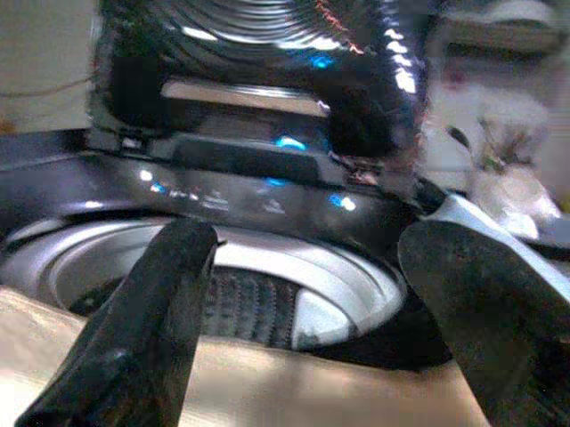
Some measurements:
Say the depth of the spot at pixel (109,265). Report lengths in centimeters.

About 54.8 cm.

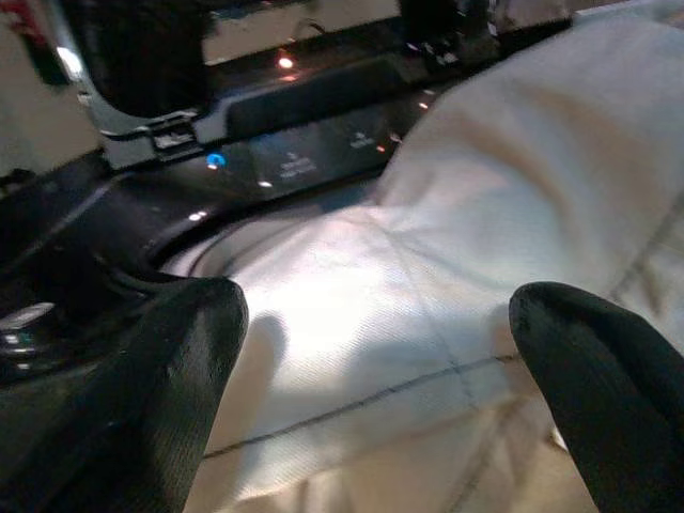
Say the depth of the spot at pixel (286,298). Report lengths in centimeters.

About 13.5 cm.

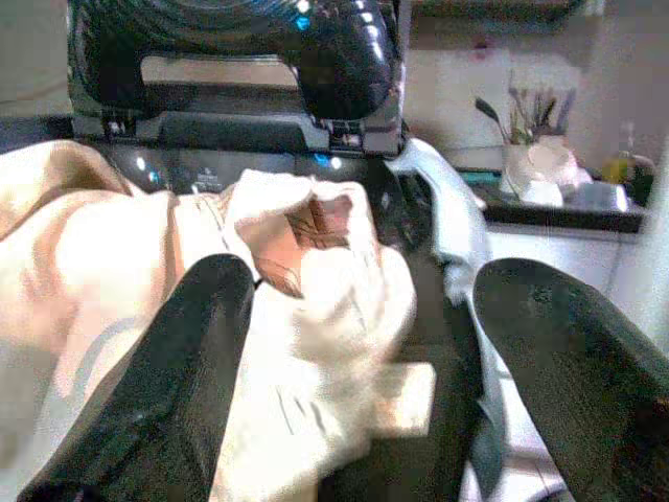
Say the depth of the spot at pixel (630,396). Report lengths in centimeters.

About 6.0 cm.

